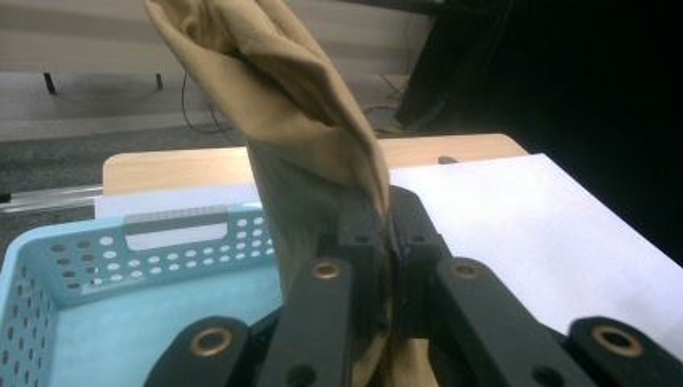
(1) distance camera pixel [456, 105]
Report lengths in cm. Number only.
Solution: 158.5
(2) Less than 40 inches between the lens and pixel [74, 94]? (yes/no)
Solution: no
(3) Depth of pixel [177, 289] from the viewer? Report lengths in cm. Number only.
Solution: 32.5
